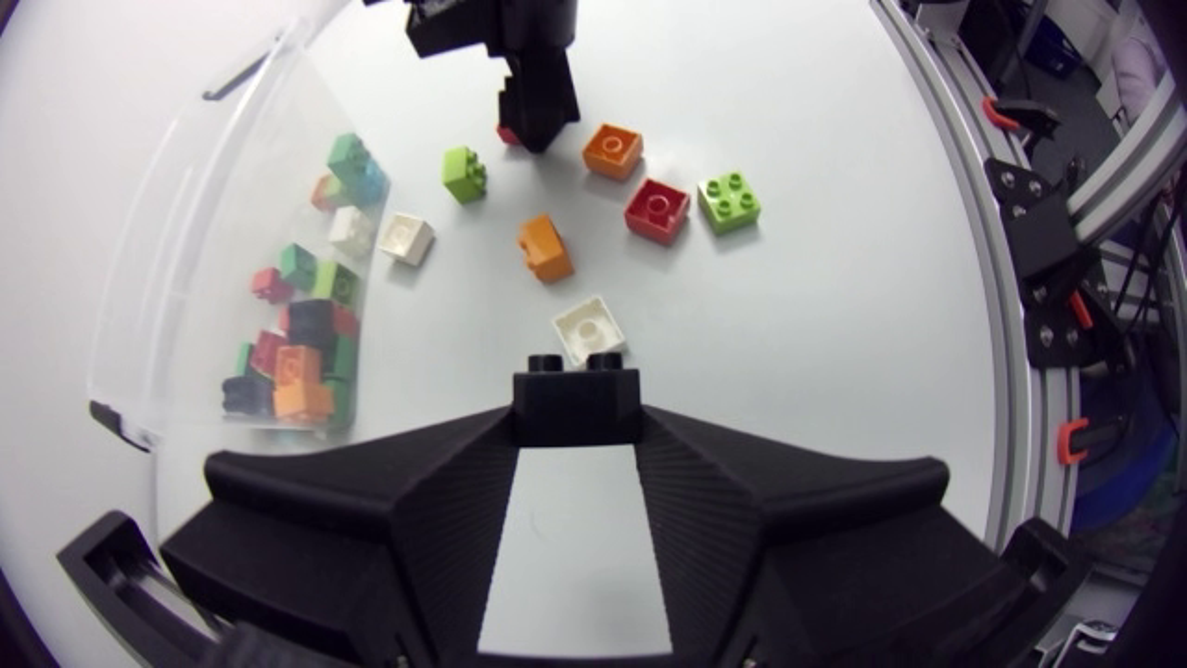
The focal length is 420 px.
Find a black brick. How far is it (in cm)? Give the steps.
Location: (579, 386)
Opposite edges: (512, 403), (638, 397)
Span in pixels = √((638 - 512)² + (403 - 397)²) = 126 px
Actual span ≈ 3.2 cm
Depth = focal length × actual span / span in pixels = 420 × 3.2 / 126 = 10.7 cm
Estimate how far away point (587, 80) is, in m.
0.335
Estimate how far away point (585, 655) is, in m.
0.190
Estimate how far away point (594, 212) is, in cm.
28.7
